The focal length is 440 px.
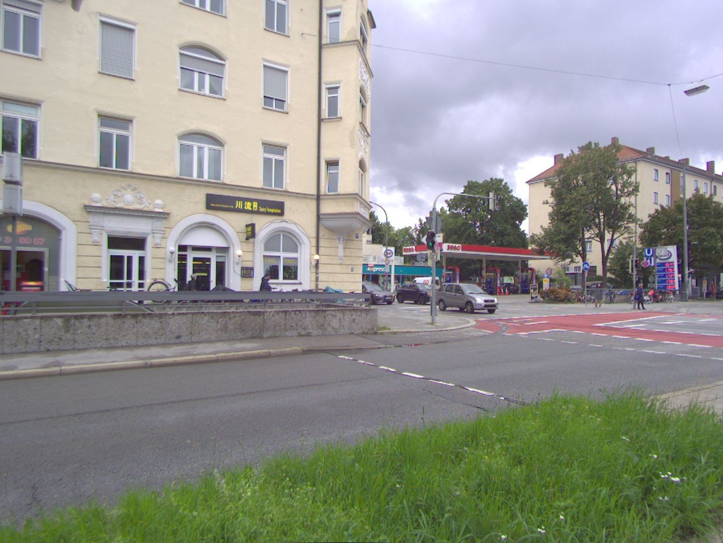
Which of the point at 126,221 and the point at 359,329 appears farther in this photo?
the point at 126,221

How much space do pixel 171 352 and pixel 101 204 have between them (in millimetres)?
10337

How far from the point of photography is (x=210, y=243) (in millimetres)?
19141

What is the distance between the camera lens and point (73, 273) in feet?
52.2

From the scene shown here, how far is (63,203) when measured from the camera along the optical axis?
15.7m

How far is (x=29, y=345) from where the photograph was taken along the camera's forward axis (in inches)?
336

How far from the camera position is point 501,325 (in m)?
15.7

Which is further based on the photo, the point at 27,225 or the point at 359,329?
the point at 27,225

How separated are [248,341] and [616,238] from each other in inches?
2154

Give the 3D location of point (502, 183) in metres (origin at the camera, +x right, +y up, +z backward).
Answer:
(23.41, 14.00, -75.03)

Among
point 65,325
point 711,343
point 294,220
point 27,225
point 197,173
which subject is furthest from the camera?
point 294,220

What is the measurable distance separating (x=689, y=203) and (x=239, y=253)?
152 ft

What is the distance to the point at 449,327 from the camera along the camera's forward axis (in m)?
14.2

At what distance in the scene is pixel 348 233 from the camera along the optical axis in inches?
879

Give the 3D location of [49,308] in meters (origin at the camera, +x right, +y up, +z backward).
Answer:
(-6.50, -0.75, -9.02)

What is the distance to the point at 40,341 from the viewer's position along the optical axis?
8.64 metres

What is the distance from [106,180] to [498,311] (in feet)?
59.9

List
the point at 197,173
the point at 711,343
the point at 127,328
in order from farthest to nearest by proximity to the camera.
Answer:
the point at 197,173 → the point at 711,343 → the point at 127,328

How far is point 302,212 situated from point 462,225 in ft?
202

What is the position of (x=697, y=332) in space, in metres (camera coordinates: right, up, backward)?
(10.22, -1.79, -13.92)

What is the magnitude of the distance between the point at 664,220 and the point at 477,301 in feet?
116

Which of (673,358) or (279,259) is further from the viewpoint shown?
(279,259)

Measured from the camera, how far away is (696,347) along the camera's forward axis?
420 inches
